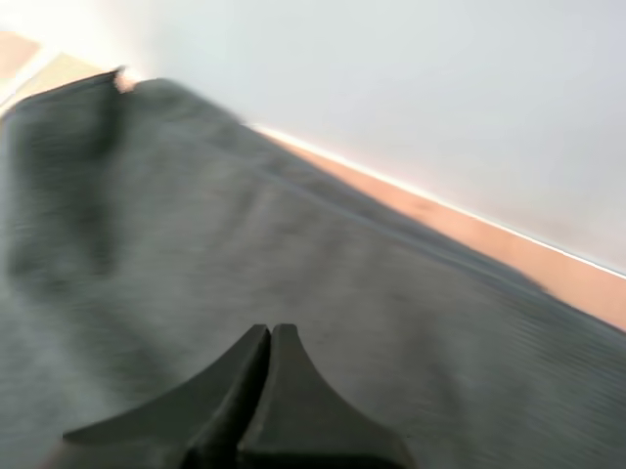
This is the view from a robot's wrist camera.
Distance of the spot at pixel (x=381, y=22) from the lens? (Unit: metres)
0.147 m
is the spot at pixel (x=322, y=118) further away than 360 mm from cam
no
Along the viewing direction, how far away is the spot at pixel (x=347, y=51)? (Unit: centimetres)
16.1 cm
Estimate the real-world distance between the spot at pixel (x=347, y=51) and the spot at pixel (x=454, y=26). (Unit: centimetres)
4.4 cm
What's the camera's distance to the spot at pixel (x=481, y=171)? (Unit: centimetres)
17.3 cm
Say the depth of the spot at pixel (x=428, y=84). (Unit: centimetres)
15.6 cm
